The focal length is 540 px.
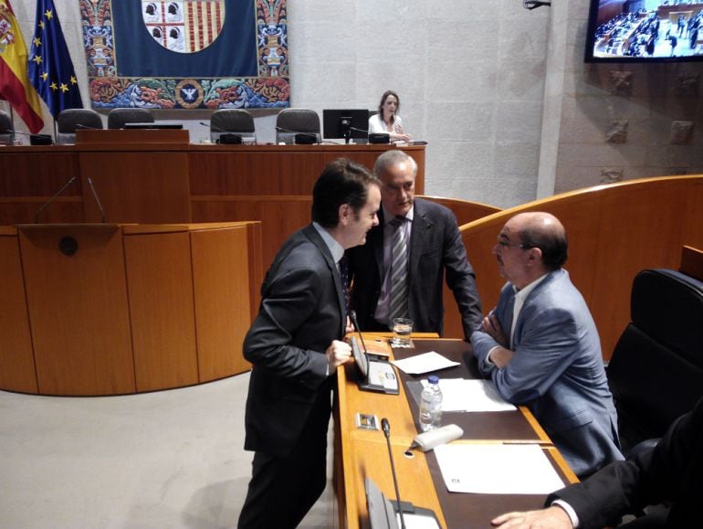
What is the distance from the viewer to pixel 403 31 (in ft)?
23.2

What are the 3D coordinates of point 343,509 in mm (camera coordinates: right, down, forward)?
(-21, 672, 1471)

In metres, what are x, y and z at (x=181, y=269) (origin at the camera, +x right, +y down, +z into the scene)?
(-1.10, 0.03, 3.46)

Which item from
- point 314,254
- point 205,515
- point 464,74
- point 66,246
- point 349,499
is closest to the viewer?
point 349,499

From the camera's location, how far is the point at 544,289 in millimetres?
1727

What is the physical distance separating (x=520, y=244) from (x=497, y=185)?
5.94 meters

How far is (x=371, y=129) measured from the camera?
21.5 ft

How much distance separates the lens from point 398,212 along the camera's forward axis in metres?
2.46

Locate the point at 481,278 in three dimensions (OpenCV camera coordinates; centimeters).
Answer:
(84, 9, 344)

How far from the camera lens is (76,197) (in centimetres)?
426

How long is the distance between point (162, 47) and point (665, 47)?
604 cm

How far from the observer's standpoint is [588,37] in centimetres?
590

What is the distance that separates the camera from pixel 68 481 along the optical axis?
2.68 m

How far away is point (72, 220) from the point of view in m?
4.32

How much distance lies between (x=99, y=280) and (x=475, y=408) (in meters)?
2.62

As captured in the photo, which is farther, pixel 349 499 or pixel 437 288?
pixel 437 288

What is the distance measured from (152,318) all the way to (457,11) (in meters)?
5.72

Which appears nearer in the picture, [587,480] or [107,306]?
[587,480]

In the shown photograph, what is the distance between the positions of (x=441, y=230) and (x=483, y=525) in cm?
154

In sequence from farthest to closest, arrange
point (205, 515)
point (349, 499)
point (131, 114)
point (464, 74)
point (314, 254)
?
1. point (464, 74)
2. point (131, 114)
3. point (205, 515)
4. point (314, 254)
5. point (349, 499)

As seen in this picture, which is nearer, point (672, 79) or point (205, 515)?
point (205, 515)

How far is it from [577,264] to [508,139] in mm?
4254

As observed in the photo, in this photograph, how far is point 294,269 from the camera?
1.62 meters
